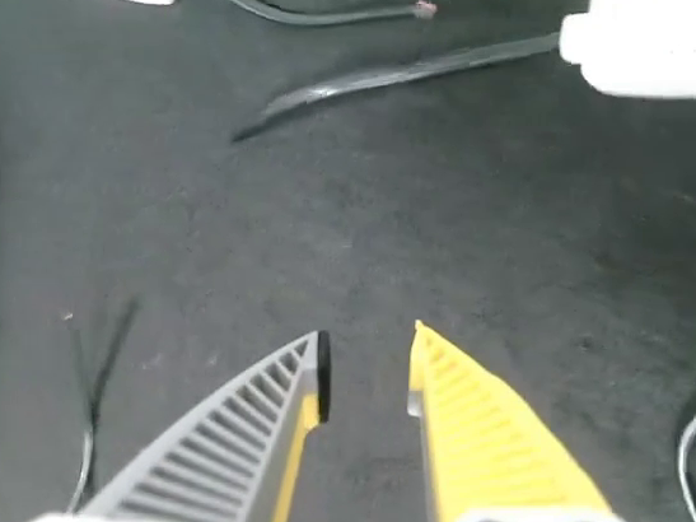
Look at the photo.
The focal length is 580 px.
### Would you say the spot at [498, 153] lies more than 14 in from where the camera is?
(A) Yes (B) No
B

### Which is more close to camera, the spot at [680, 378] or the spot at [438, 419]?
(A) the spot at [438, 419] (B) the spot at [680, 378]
A

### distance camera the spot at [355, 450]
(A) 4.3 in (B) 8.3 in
B

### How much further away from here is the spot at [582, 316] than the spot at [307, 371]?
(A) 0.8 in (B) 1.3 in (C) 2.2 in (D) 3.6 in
C

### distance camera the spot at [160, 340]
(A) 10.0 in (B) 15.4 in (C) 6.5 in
A

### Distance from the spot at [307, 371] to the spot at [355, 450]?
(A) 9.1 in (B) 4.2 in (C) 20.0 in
B

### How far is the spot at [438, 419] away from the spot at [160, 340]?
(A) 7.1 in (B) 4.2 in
A

